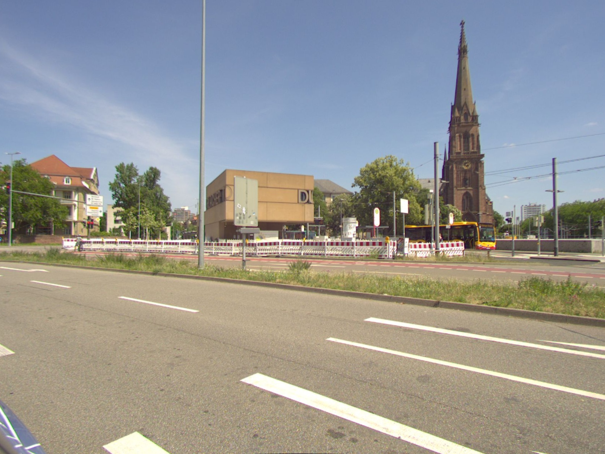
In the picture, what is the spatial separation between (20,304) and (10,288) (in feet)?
11.9

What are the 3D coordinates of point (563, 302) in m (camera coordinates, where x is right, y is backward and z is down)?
(4.78, -6.93, 1.34)

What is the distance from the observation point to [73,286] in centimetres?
1130

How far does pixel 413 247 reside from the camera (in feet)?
75.8

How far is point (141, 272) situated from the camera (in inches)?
563

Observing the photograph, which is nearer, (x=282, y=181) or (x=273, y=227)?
(x=282, y=181)

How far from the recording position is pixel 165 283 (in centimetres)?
1164

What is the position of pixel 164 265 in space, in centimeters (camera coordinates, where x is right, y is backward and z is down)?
(-611, -1665, 164)

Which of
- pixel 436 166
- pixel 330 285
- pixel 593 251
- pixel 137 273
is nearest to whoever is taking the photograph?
pixel 330 285

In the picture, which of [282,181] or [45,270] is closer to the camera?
[45,270]

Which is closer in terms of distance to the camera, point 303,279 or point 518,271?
point 303,279

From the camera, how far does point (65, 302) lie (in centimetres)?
845

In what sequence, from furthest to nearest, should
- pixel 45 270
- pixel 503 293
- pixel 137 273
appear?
pixel 45 270
pixel 137 273
pixel 503 293

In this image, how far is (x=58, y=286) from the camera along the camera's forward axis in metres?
11.4

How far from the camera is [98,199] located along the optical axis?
4276cm

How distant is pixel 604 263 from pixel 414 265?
500 inches

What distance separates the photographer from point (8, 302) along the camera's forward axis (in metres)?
8.60

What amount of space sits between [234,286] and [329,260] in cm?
1352

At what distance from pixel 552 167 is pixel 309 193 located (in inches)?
820

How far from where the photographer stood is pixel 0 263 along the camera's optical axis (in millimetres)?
21514

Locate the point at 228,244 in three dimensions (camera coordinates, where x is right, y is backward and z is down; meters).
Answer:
(-7.18, -36.65, 1.61)

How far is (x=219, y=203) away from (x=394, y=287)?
31766 millimetres

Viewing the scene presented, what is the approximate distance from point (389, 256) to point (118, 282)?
14.2 meters
